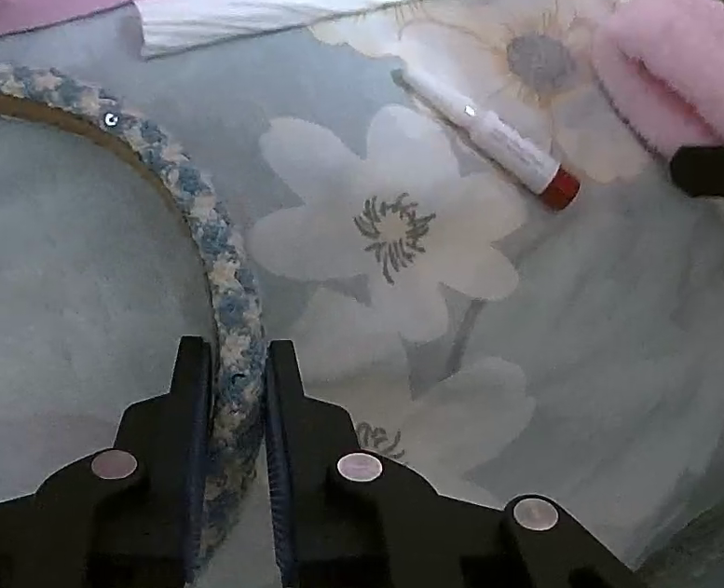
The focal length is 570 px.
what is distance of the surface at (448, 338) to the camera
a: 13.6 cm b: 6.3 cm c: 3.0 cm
a
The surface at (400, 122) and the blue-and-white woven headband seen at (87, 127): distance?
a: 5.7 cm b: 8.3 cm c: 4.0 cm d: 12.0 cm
b
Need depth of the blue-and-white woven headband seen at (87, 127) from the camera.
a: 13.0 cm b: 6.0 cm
a
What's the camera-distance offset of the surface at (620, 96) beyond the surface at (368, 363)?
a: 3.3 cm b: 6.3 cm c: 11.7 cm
a
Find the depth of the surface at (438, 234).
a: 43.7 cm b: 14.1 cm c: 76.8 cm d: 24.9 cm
b
